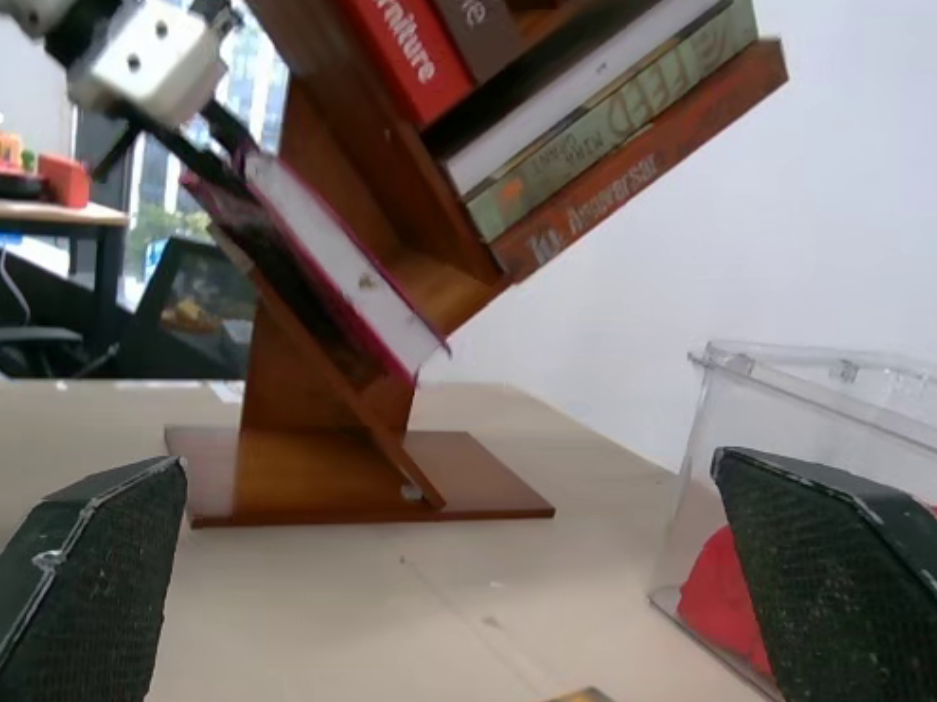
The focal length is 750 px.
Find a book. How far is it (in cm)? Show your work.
Position in the image: (701, 46)
Edges: (473, 221), (752, 9)
Apparent span = √((752 − 473)² + (221 − 9)²) = 350 px
Physical span ≈ 24.3 cm
Depth = focal length × physical span ÷ apparent span = 750 × 24.3 ÷ 350 = 52.1 cm
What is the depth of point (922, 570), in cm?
6.4
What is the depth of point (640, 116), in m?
0.51
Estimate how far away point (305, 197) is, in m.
0.43
